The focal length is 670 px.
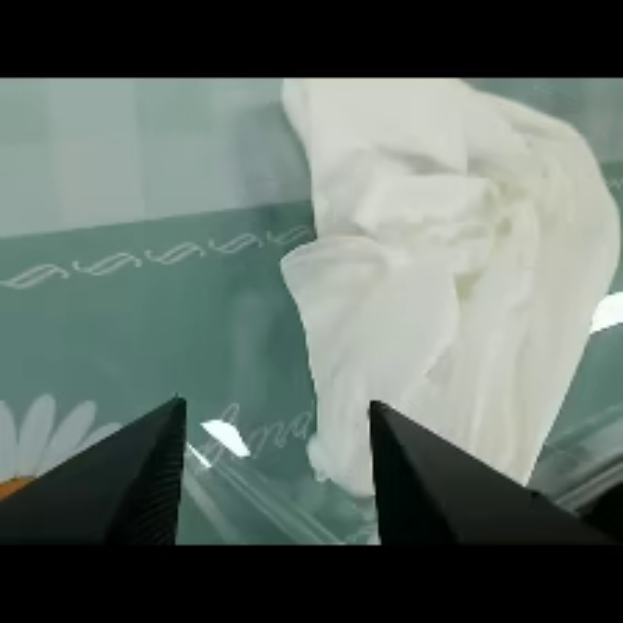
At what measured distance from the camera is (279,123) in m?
0.348

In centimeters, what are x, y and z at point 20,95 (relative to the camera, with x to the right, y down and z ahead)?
(-11.1, -9.3, 27.5)

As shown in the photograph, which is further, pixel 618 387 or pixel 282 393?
pixel 618 387

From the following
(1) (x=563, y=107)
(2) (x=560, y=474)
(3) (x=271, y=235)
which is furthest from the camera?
(2) (x=560, y=474)

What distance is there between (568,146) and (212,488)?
33.2 centimetres

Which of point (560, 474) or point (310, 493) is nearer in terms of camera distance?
point (310, 493)

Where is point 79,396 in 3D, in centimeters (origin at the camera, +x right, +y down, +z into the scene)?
(-9.9, 3.5, 31.4)

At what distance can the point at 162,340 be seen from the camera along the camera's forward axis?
334mm

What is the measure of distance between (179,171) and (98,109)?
0.046 meters

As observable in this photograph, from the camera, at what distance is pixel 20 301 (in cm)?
29.0

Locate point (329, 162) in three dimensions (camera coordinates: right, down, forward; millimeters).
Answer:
(21, -85, 354)

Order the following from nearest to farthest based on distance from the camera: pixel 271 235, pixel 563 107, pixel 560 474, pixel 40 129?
pixel 40 129 → pixel 271 235 → pixel 563 107 → pixel 560 474

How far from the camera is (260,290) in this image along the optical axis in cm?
36.3

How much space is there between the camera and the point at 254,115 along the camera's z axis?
1.109 ft

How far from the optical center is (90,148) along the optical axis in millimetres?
295

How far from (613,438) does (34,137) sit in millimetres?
618

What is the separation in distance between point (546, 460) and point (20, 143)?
0.513 m

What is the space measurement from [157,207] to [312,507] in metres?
0.221

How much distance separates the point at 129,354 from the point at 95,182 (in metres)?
0.083

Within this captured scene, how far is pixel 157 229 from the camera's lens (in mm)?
320

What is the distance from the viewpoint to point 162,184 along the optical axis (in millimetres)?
318

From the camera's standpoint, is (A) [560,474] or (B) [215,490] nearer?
(B) [215,490]

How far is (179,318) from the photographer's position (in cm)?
33.7
